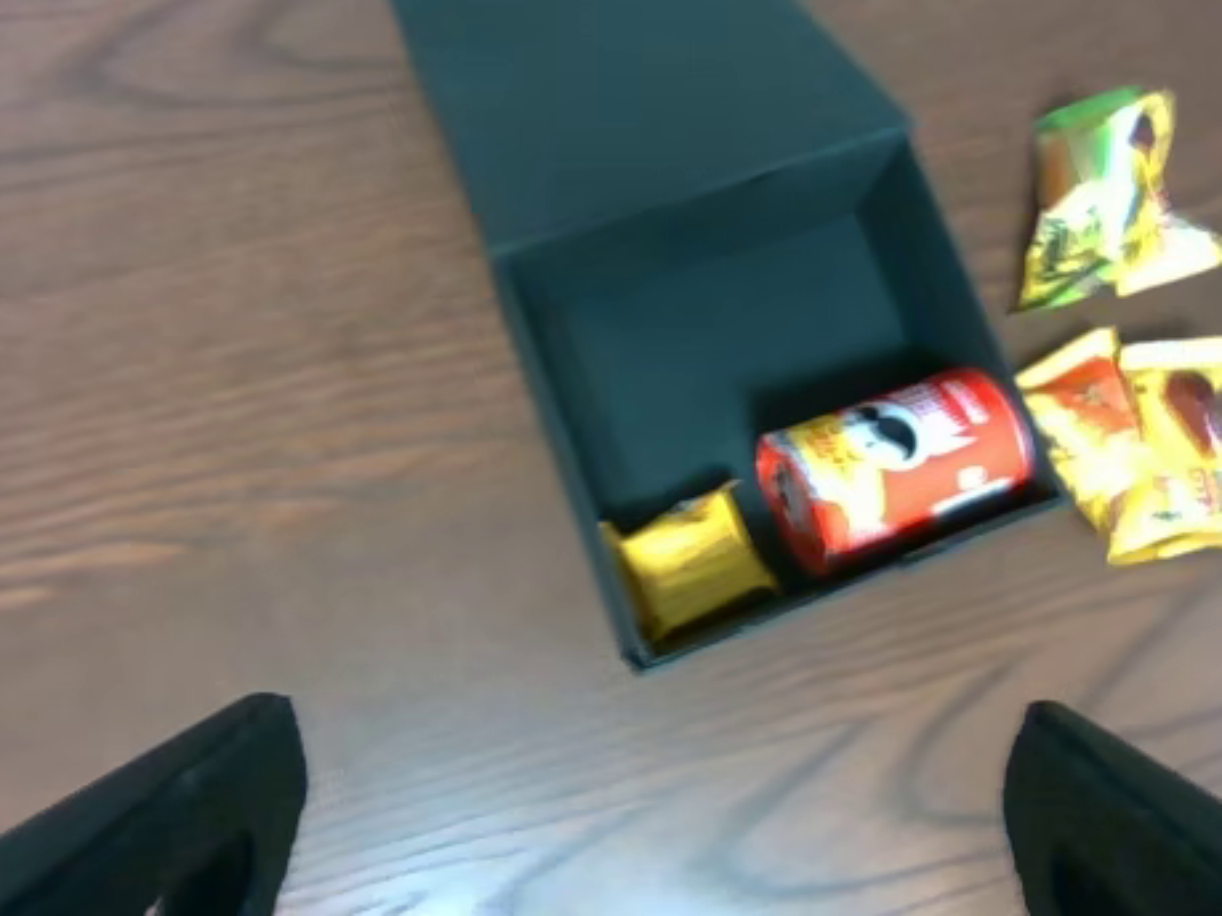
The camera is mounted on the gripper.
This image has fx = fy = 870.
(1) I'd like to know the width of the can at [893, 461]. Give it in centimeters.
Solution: Best guess: 5.9 cm.
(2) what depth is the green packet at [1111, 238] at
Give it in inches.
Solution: Maybe 17.4 in.
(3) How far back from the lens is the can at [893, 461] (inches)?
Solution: 14.6 in.
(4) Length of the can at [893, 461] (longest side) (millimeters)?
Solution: About 118 mm, I think.
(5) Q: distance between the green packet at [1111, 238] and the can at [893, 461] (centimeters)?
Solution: roughly 18.8 cm
